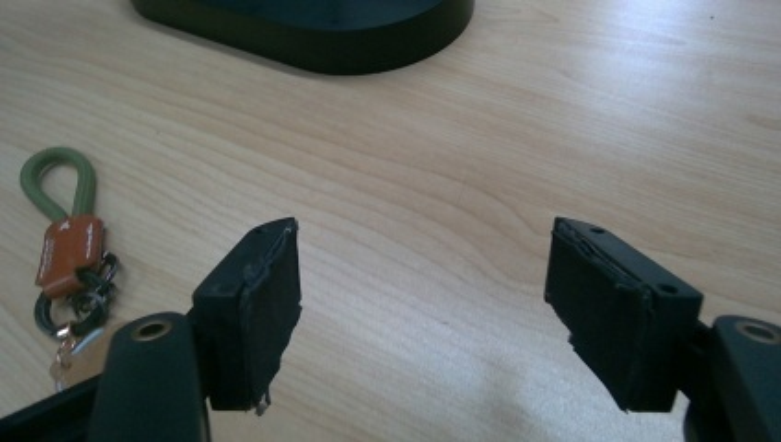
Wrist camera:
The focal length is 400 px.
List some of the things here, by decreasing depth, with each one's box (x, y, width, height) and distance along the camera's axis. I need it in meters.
1. black monitor stand base: [133, 0, 340, 76], 0.222 m
2. green cord keychain: [20, 147, 98, 194], 0.169 m

